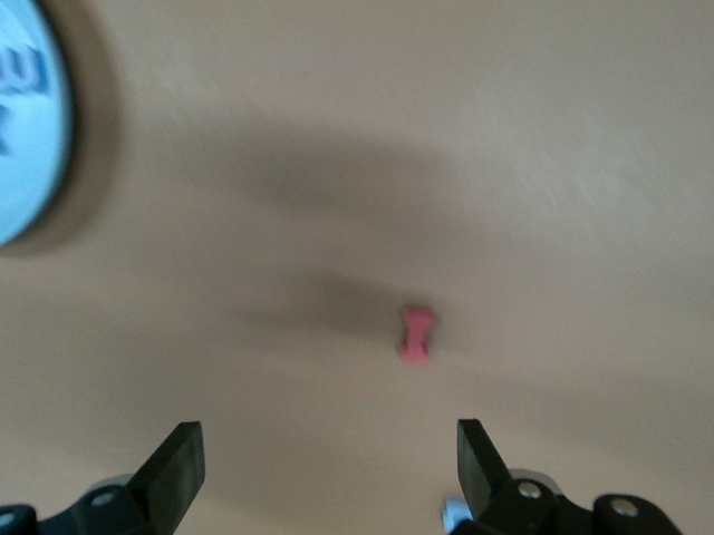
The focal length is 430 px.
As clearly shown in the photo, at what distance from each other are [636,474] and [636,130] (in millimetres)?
191

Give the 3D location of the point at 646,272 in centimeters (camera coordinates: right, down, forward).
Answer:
(14.9, 0.2, 22.3)

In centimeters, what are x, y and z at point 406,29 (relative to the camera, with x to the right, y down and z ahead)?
(2.4, -12.4, 22.2)

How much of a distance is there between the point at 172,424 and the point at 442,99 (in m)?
0.276

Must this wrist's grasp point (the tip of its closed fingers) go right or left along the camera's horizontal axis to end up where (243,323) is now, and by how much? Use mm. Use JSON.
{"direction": "left", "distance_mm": 63}

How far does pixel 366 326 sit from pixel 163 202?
0.148m

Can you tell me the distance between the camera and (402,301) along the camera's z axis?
0.252 meters

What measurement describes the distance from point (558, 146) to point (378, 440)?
0.660ft

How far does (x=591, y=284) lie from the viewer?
22.9 centimetres

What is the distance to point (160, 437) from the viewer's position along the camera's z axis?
0.308 meters

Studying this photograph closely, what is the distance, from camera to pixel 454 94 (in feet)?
0.734

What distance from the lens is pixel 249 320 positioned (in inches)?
10.79

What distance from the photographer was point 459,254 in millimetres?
240

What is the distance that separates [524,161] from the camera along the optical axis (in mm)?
224

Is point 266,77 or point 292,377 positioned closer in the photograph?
point 266,77

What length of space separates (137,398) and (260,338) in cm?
11.0

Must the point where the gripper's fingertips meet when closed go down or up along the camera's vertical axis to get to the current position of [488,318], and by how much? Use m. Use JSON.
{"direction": "up", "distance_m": 0.032}

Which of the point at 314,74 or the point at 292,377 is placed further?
the point at 292,377

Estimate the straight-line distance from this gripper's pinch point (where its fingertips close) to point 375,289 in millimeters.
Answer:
104

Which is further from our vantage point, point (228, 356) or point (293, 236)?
point (228, 356)

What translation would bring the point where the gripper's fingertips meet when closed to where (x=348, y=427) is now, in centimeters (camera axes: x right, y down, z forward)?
(0.4, 4.2, 11.2)

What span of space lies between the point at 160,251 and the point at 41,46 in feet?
0.445

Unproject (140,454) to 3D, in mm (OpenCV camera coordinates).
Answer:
(-161, 136, 315)

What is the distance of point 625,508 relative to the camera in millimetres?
94

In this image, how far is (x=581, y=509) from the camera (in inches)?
4.10
